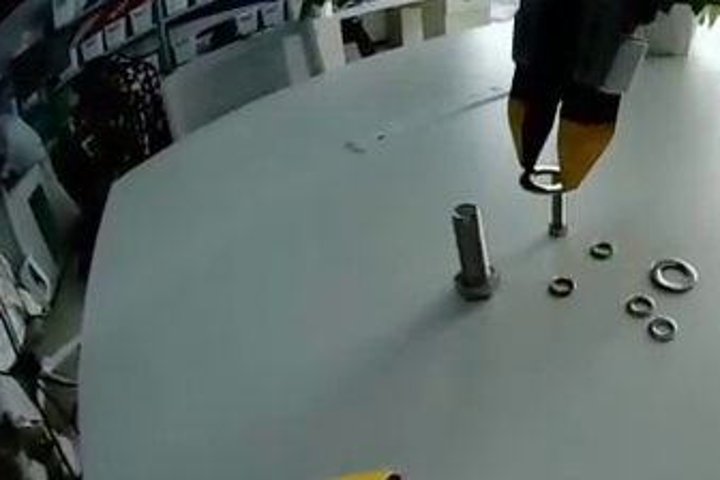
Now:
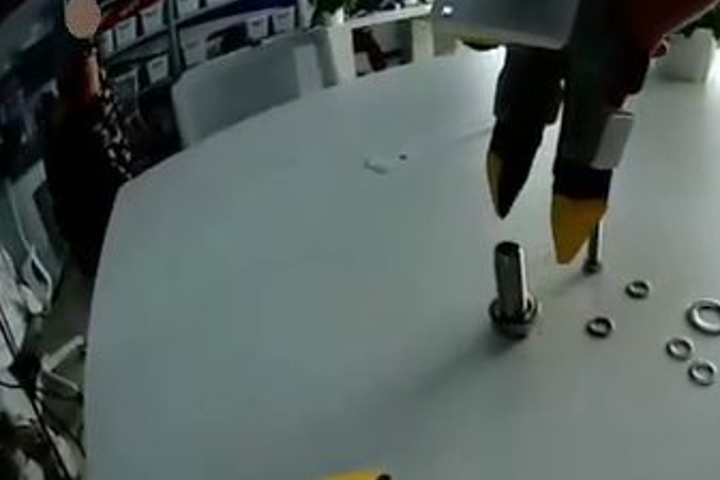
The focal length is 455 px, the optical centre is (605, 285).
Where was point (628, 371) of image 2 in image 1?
[589, 333]
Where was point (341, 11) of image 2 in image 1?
[330, 2]
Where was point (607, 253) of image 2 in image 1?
[572, 218]
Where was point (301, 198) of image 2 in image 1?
[286, 182]
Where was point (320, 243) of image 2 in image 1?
[302, 222]
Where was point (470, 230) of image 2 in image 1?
[444, 203]
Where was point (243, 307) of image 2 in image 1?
[229, 285]
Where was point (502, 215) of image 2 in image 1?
moved
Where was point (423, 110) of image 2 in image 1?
[406, 93]
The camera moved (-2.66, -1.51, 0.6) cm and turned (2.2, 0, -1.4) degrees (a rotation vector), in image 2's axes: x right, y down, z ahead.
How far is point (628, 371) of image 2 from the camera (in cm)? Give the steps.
Same point in image 1: (589, 333)
Lens distortion: small
With the camera's turn undone = (589, 333) rotated by (-2.2, 0, 1.4) degrees = (588, 350)
Disparity in x = 588 - 628 = -40 px
Pixels from centre = 588 - 605 = -17 px
Depth = (focal length × move right - pixels from centre × move ahead) / disparity = (455 × (-2.66) - (-17) × 0.6) / (-40) = (-1210.3 - (-10.2)) / (-40) = -1200.1 / (-40) = 30.0 cm
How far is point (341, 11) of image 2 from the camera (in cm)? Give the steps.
Same point in image 1: (330, 2)
Lens distortion: too large to triangulate
Estimated depth ≈ 206.2 cm
